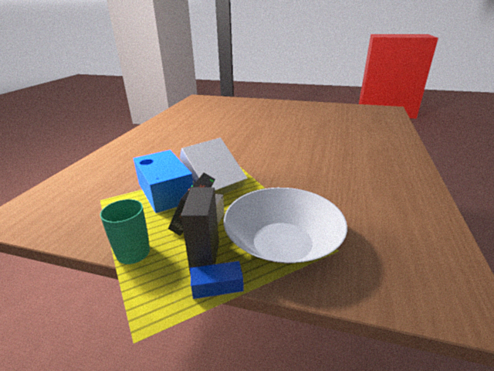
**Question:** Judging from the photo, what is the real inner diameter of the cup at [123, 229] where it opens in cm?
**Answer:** 6

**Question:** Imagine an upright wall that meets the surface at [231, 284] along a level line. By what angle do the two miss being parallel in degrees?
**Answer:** 0

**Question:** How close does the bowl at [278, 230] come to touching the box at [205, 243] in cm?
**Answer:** 1

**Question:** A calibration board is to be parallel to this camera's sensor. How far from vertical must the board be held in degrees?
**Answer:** 30

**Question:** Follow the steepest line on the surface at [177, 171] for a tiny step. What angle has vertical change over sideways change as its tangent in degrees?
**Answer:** 0

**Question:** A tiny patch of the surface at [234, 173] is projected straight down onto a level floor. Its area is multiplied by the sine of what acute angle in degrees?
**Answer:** 59

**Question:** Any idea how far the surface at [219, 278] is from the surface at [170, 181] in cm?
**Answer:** 25

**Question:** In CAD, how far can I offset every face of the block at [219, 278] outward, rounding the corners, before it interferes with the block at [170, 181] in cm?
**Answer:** 21

